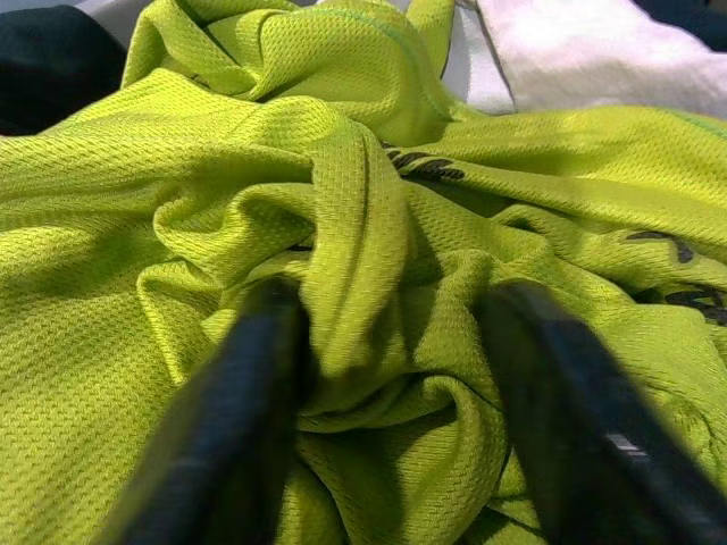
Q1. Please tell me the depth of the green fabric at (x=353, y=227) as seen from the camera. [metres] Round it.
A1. roughly 0.08 m

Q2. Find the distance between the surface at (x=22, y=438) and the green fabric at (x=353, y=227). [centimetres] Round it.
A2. roughly 7 cm

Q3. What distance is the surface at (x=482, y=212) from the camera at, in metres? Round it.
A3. roughly 0.13 m

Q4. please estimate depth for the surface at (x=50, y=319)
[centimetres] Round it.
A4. roughly 9 cm

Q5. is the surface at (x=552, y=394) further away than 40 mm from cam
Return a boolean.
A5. true

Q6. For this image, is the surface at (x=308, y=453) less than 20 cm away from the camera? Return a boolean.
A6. true

